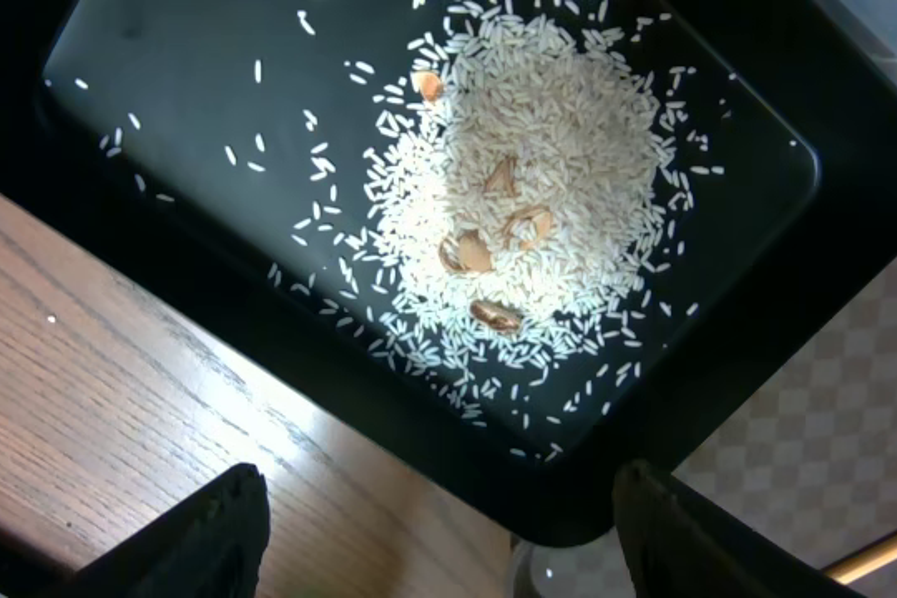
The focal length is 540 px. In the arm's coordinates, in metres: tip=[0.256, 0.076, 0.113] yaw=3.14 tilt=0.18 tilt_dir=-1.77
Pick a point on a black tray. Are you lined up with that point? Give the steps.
Black tray: at (819, 205)
Going straight down, the gripper lands at: (424, 300)
Gap right in the picture ≈ 0.148 m
Gap up in the picture ≈ 0.038 m
Picture right, in the arm's axes = (cos(yaw), sin(yaw)) = (cos(3.14), sin(3.14)) = (-1.000, 0.002)
Picture up, in the arm's axes = (-sin(yaw), cos(yaw)) = (-0.002, -1.000)
Move = gap right × picture right + gap up × picture up = 0.148 × (-1.000, 0.002) + 0.038 × (-0.002, -1.000) = (-0.148, -0.038) m
Goal = tip + move = (0.256, 0.076) + (-0.148, -0.038) = (0.108, 0.038) m
Length of the move = √((-0.148)² + (-0.038)²) = 0.153 m
Lined up (within 0.02 m)? 0.153 ≥ 0.02, so no
